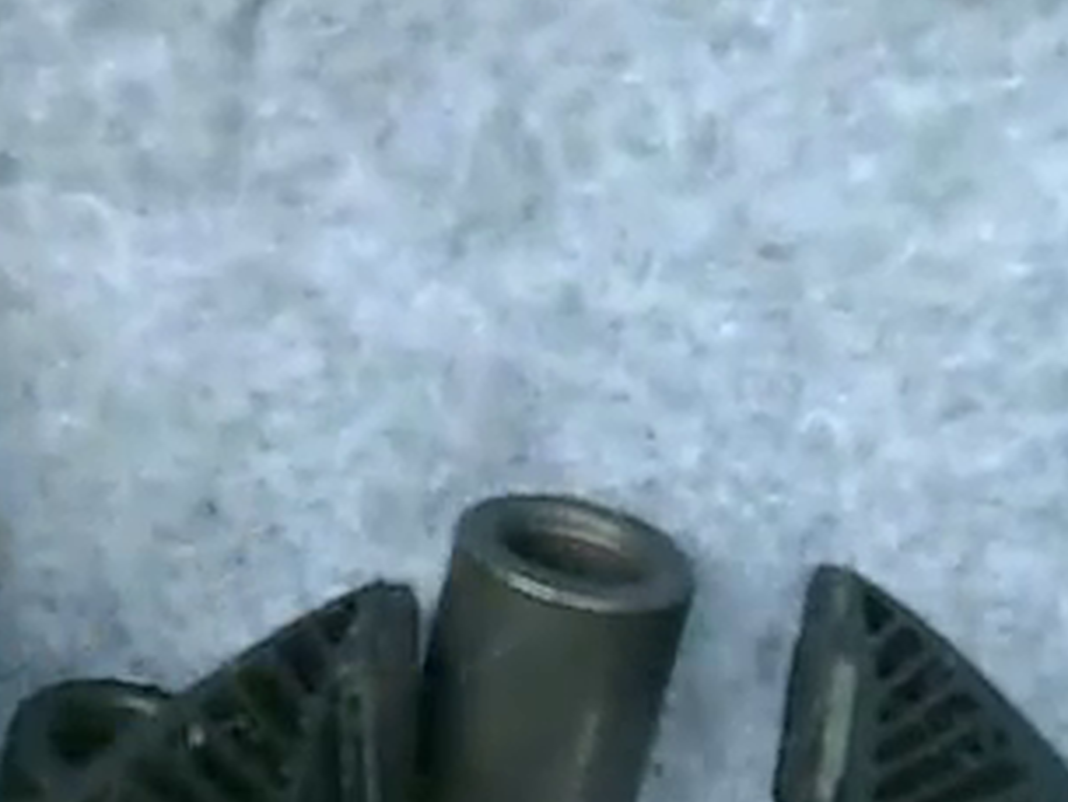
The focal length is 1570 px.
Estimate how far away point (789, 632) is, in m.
0.124
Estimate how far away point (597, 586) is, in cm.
10.7
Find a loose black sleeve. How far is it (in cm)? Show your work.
Position in the image: (534, 747)
Edges: (418, 723), (641, 783)
Apparent span = sqrt((641 - 418)^2 + (783 - 723)^2) = 231 px
True span ≈ 1.6 cm
Distance = focal length * true span / apparent span = 1570 * 1.6 / 231 = 10.9 cm
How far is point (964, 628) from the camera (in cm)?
12.2
